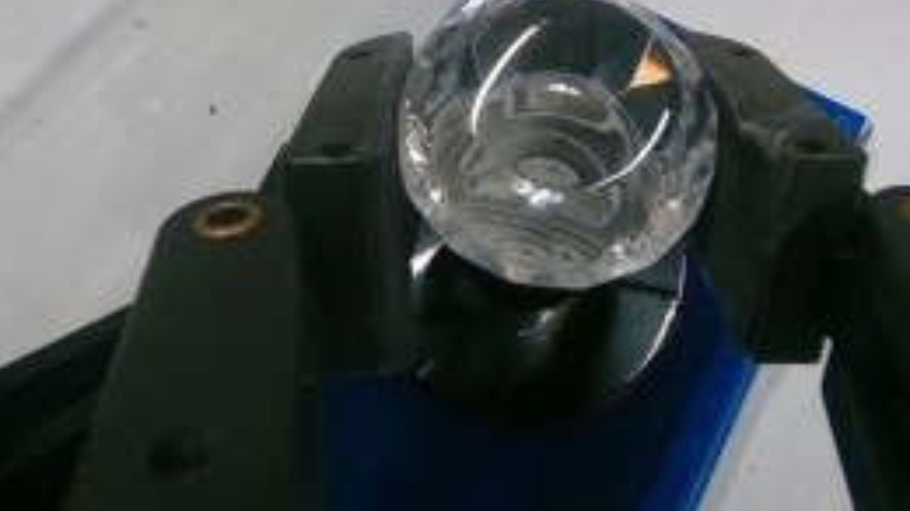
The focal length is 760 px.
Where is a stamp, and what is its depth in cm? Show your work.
Pixel: (558, 134)
Edges: (400, 136), (715, 136)
Size in the image = 715 - 400 = 315 px
Actual size: about 3.5 cm
Depth = focal length * actual size / size in the image = 760 * 3.5 / 315 = 8.4 cm
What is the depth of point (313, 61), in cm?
17.0
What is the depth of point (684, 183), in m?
0.084
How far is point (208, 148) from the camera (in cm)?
15.9
